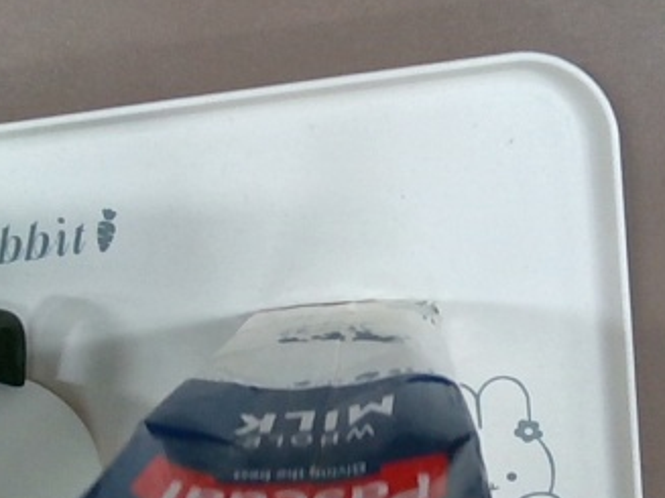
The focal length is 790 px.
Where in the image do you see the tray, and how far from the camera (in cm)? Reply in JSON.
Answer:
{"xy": [324, 188], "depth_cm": 29.5}

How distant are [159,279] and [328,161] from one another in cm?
8.0

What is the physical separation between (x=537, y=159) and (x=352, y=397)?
149mm

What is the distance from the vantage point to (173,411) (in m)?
0.169

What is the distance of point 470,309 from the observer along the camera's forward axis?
0.297 meters

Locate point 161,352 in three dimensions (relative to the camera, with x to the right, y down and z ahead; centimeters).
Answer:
(-6.7, 4.1, 31.3)

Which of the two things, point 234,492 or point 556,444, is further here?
point 556,444

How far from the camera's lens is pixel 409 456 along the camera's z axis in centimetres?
14.0

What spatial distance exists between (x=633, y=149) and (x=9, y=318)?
0.771ft

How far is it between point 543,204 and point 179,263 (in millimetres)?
139

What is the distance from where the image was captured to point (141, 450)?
15.1cm

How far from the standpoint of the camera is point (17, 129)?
0.303 meters

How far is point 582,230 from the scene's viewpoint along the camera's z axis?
28.7cm

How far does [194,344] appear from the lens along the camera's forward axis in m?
0.311

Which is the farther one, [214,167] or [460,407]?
[214,167]

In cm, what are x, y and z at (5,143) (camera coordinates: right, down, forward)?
(-12.4, -4.0, 30.5)

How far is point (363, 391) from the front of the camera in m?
0.174

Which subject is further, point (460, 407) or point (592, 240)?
point (592, 240)
